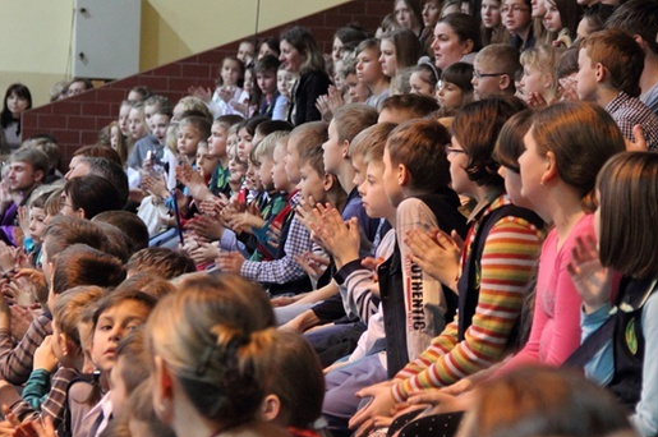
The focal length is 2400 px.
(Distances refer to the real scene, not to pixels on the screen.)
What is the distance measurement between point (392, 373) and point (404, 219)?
417 millimetres

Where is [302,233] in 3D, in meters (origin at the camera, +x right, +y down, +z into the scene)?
(-0.10, 0.06, 9.04)

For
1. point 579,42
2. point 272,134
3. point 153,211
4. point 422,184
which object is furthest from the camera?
point 153,211

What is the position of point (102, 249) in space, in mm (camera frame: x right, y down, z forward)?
(-733, 101, 7805)

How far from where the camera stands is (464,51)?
1167 centimetres

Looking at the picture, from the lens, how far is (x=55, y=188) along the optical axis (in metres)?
10.3

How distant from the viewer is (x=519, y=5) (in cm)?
1222

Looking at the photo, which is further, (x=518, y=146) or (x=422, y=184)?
(x=422, y=184)

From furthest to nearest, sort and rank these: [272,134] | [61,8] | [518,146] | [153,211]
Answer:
[61,8] → [153,211] → [272,134] → [518,146]

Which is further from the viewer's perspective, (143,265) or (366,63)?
(366,63)

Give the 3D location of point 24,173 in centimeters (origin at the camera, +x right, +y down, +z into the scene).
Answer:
(-157, -23, 1241)

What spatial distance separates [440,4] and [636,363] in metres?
11.4

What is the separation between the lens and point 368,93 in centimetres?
1239

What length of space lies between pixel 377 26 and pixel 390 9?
201 millimetres

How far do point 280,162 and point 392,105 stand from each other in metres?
1.62

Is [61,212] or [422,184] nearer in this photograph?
[422,184]

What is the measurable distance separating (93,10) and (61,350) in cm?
1644

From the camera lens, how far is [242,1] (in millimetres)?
23454

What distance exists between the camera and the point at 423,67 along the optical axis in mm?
10620

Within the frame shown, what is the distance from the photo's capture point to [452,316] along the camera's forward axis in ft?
20.6

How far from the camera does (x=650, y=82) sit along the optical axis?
8.14m

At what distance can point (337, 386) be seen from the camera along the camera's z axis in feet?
21.4

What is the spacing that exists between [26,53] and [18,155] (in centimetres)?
1029
